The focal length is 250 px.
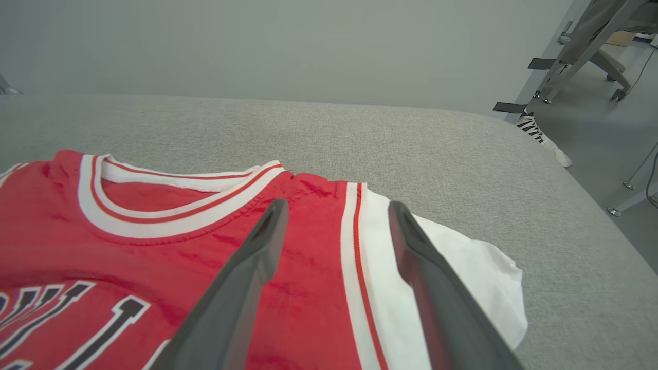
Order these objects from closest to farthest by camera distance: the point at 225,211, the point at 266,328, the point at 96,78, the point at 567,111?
the point at 266,328
the point at 225,211
the point at 96,78
the point at 567,111

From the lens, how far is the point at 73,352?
0.10 meters

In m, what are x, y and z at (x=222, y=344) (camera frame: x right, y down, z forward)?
(-0.024, 0.036, 0.056)

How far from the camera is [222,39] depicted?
1.504 ft

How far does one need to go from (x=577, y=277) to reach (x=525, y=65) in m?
0.44

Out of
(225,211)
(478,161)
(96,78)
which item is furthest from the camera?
(96,78)

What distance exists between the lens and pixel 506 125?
346 millimetres

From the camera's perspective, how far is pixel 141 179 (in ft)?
0.66

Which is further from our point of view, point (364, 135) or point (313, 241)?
point (364, 135)

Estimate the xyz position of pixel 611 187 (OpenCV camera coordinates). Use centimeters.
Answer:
(97.2, 0.8, 82.6)

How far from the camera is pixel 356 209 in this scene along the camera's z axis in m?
0.19

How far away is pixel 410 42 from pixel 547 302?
434 millimetres

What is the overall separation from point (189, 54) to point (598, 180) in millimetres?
1299

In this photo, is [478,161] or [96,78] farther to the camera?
[96,78]

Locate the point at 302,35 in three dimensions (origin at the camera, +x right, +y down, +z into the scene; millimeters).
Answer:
(-47, -266, 445)

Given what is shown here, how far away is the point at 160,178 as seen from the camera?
20.6cm

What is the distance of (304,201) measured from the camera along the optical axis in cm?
19.6

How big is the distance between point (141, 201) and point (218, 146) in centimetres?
8.6

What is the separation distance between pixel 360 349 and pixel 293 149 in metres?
0.18

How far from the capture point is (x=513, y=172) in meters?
0.26

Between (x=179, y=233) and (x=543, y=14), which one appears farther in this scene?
(x=543, y=14)

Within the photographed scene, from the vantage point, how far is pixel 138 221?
0.17 meters

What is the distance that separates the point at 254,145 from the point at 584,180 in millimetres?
1136
